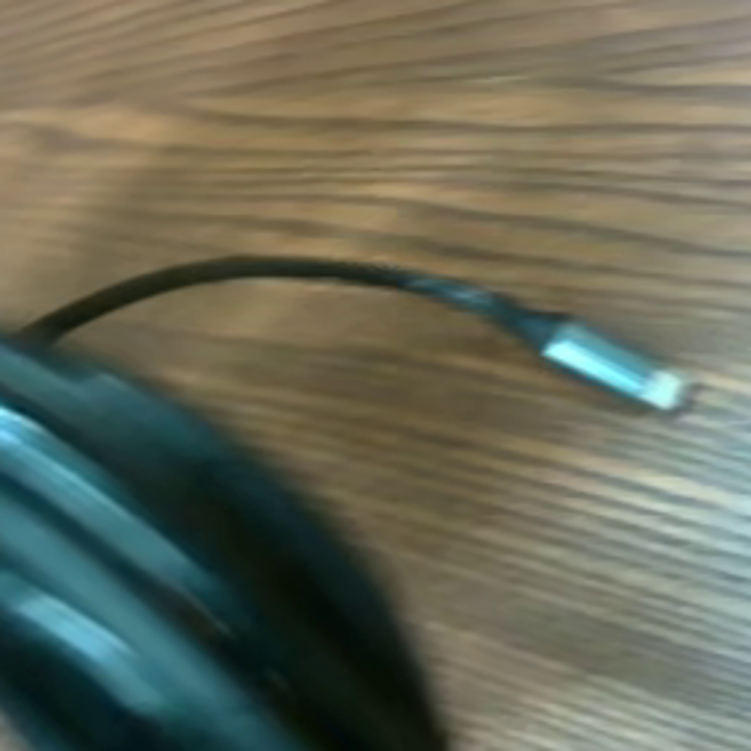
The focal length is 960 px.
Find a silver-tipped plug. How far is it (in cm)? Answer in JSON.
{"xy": [578, 348], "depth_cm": 21.1}
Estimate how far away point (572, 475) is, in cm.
20.6
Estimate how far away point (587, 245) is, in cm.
21.5
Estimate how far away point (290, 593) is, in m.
0.07
